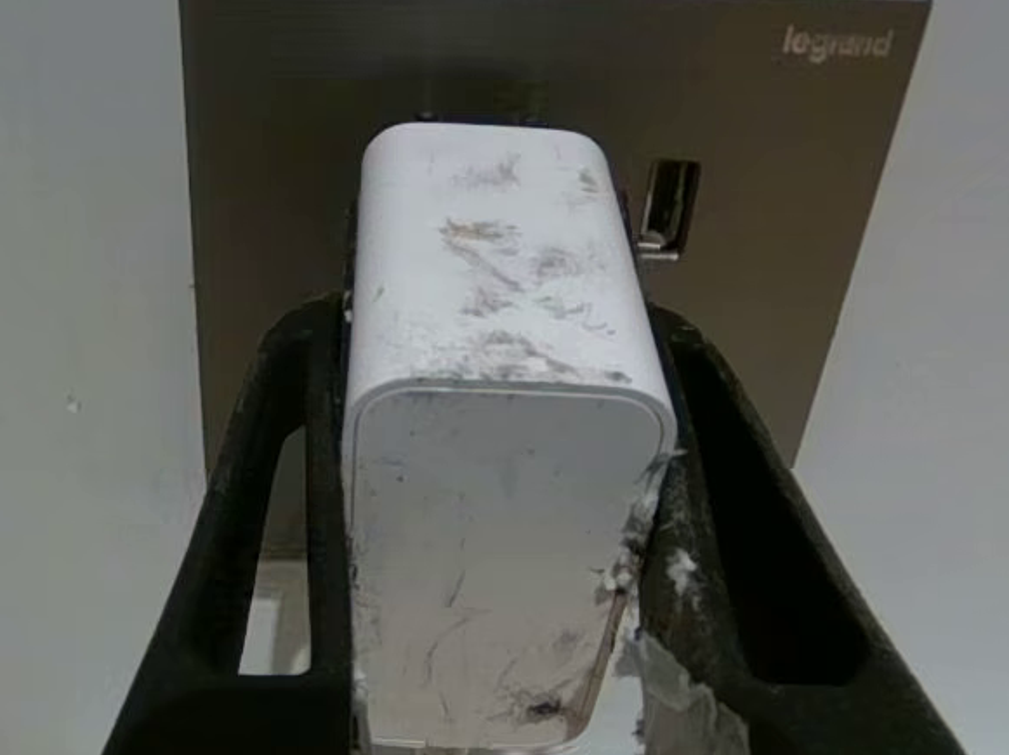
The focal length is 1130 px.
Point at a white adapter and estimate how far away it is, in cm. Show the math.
Position in the image: (507, 441)
Edges: (343, 432), (674, 448)
Span in the image = sqrt((674 - 343)**2 + (448 - 432)**2) = 331 px
Actual span ~ 2.8 cm
Depth = focal length * actual span / span in the image = 1130 * 2.8 / 331 = 9.6 cm
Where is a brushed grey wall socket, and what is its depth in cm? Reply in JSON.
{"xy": [797, 183], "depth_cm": 14.1}
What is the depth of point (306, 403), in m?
0.112
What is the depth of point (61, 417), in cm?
16.5
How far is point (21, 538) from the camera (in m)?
0.176
